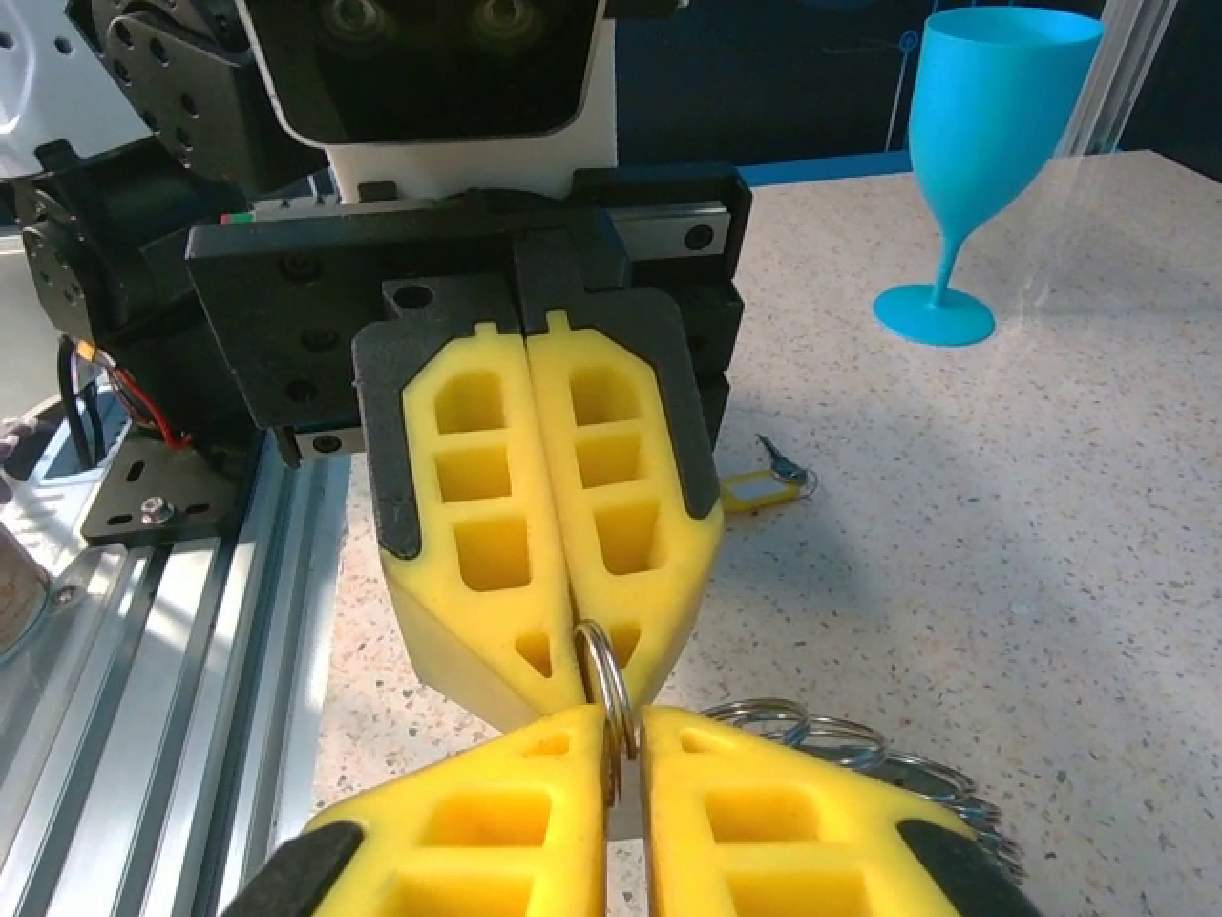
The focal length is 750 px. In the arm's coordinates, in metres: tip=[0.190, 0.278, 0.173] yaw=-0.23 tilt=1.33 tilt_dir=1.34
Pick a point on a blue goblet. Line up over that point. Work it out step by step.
Blue goblet: pixel (1003, 71)
Going straight down, the gripper lands: below the picture
Offset right in the picture ≈ 0.180 m
Offset up in the picture ≈ 0.339 m
Picture right, in the arm's axes = (cos(yaw), sin(yaw)) = (cos(-0.23), sin(-0.23)) = (0.974, -0.228)
Picture up, in the arm's axes = (-sin(yaw), cos(yaw)) = (0.228, 0.974)
Move = offset right * picture right + offset up * picture up = 0.180 * (0.974, -0.228) + 0.339 * (0.228, 0.974) = (0.253, 0.289) m
Goal = tip + move = (0.190, 0.278) + (0.253, 0.289) = (0.443, 0.567) m
Length of the move = sqrt(0.253^2 + 0.289^2) = 0.384 m
Lined up before the move (within 0.02 m)? 0.384 >= 0.02, so no
